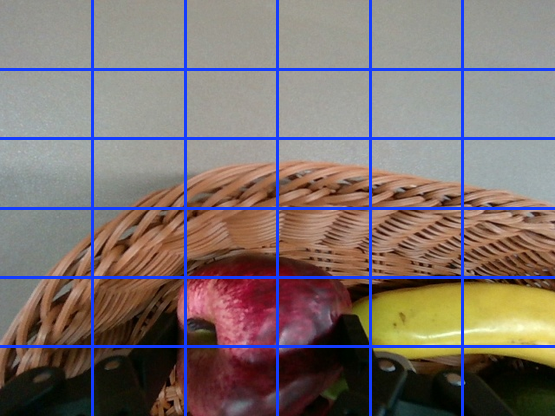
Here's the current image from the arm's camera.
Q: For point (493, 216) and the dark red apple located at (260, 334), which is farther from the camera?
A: point (493, 216)
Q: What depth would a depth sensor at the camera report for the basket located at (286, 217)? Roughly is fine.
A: 142 mm
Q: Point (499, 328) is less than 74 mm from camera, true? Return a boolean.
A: false
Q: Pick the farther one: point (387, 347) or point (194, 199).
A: point (387, 347)
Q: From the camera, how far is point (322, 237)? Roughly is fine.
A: 170 mm
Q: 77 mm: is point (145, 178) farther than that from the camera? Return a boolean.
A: true
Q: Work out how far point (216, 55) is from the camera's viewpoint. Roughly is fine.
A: 177 mm
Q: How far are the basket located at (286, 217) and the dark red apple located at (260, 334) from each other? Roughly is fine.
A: 48 mm
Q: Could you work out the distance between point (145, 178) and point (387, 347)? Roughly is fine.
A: 146 mm
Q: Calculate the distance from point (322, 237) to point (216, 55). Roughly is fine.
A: 110 mm
